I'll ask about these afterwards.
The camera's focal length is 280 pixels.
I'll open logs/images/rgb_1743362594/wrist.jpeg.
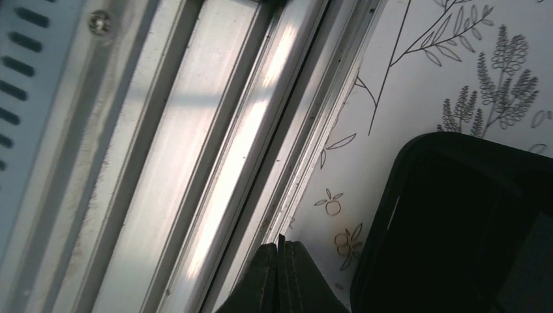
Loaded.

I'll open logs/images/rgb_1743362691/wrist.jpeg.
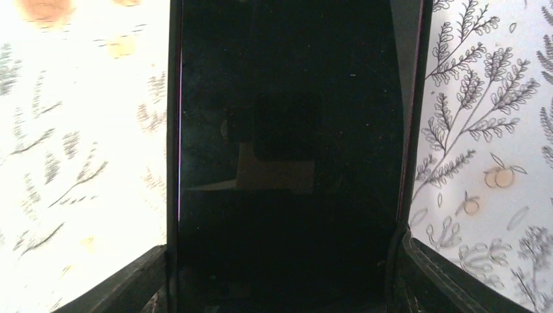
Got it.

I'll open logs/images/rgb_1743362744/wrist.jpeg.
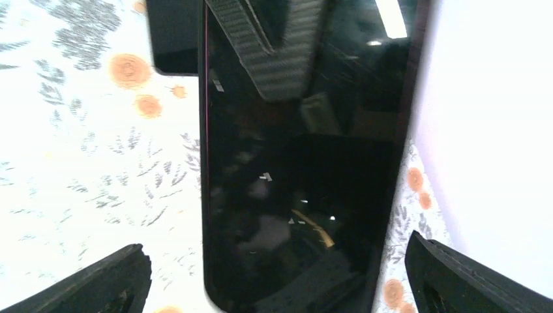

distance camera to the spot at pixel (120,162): 0.27m
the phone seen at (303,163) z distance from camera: 0.10m
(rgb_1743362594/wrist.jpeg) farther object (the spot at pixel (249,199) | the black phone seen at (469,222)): the spot at pixel (249,199)
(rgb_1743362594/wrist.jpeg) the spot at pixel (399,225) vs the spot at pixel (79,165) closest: the spot at pixel (399,225)
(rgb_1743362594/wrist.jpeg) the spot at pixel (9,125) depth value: 0.13m
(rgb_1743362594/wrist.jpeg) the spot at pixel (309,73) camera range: 0.11m
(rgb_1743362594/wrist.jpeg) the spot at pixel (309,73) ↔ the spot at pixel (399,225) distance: 0.06m
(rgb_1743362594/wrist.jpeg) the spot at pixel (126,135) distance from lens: 0.12m
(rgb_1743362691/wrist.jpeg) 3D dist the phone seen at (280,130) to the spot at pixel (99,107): 0.10m
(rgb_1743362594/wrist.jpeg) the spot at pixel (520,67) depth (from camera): 0.09m
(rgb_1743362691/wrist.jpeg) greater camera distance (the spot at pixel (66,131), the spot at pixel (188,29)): the spot at pixel (66,131)
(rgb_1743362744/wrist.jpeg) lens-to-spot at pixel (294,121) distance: 0.10m
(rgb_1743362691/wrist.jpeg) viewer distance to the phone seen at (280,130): 0.08m
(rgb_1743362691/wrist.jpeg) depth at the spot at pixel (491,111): 0.13m
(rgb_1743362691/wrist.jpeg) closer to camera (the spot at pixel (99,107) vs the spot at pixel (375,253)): the spot at pixel (375,253)
